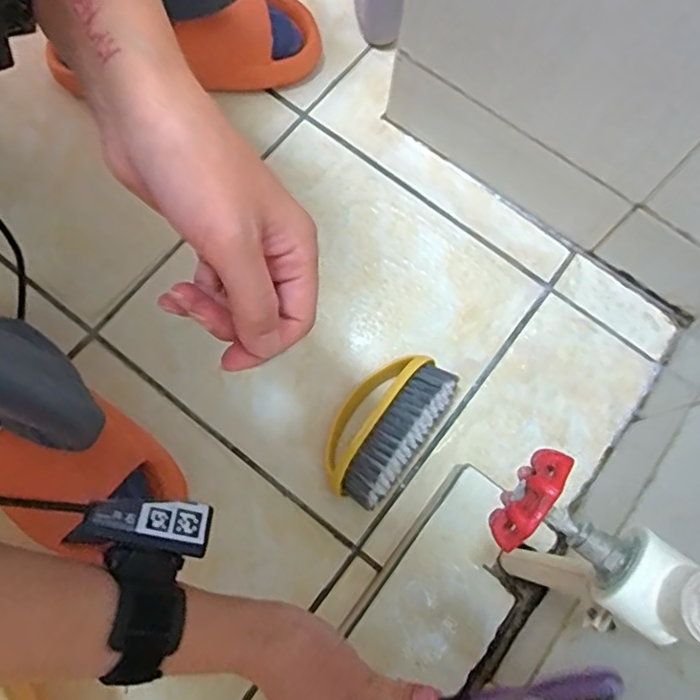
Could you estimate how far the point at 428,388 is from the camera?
50.2 cm

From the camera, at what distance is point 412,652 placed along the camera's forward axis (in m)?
0.461

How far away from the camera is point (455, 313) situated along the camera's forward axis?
0.577 m

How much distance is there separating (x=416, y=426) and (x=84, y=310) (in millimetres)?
329

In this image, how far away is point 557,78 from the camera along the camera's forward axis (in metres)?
0.451

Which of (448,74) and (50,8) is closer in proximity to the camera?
(50,8)

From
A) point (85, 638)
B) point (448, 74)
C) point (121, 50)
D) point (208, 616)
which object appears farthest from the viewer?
point (448, 74)

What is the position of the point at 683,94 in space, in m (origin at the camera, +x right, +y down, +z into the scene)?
(0.221, -0.170, 0.399)

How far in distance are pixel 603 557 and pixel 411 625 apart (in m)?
0.263

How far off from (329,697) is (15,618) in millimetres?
173

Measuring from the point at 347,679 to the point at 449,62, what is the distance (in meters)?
0.471

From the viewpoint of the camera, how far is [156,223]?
0.600 m

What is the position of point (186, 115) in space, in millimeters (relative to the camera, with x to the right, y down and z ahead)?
(-62, -90, 231)

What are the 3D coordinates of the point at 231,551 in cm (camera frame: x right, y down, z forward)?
(-9.8, 16.6, 49.7)

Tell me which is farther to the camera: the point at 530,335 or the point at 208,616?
the point at 530,335

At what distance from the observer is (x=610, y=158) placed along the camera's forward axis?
1.576ft

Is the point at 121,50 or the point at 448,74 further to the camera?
the point at 448,74

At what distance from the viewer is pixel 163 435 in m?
0.529

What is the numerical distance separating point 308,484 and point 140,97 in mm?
370

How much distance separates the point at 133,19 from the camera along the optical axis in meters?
0.233

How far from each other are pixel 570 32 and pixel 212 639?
0.449 metres

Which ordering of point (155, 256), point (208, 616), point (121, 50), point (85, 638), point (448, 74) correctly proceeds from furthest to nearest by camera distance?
point (155, 256)
point (448, 74)
point (208, 616)
point (85, 638)
point (121, 50)

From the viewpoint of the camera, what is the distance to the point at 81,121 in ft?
2.095
